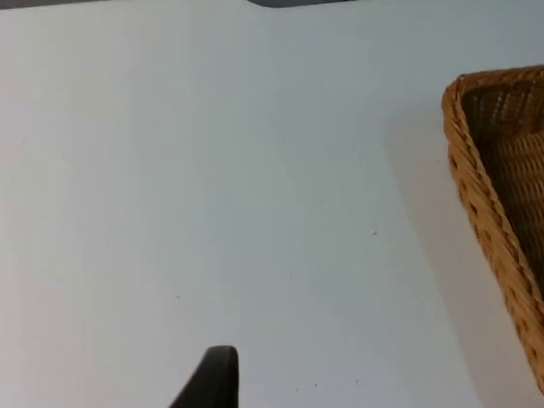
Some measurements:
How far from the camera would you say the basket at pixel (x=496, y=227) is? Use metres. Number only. 0.427
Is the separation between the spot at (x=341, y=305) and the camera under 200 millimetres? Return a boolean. False
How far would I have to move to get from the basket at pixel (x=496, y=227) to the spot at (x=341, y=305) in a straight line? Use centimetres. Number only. 12.5
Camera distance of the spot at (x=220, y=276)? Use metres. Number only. 0.451
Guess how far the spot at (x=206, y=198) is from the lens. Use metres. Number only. 0.482
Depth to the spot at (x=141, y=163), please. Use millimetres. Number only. 491
